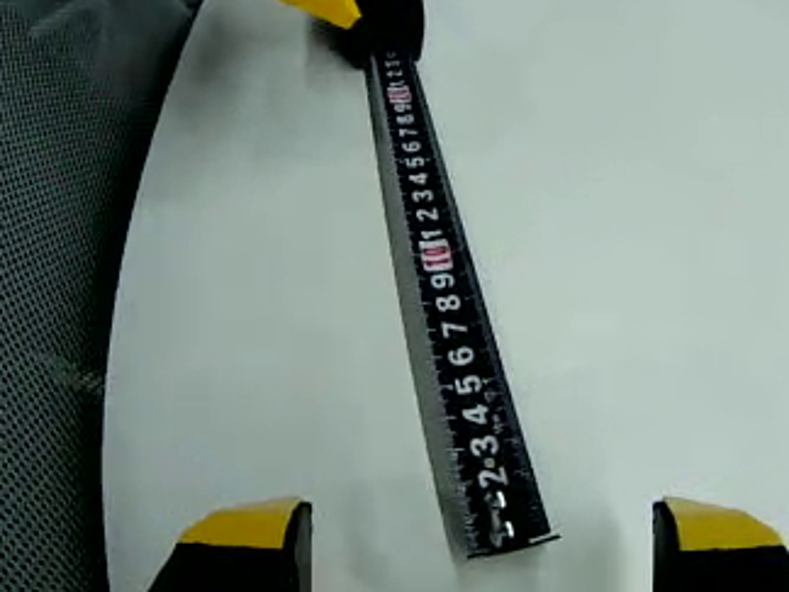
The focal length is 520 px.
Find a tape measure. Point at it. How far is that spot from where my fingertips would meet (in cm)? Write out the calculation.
Where the fingertips would meet: at (480, 500), depth ≈ 12.5 cm
Tape measure: at (497, 517), depth ≈ 13.1 cm
Forward = object depth − fingertip depth = 13.1 − 12.5 = 0.6 cm
Right of the fingertips ≈ 0.5 cm
Down from the fingertips ≈ 0.8 cm
Straight-line distance = √(forward² + right² + down²) = √(0.6² + 0.5² + 0.8²) = 1.1 cm
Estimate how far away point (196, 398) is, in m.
0.163
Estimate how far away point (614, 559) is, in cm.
13.3
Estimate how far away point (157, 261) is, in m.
0.196
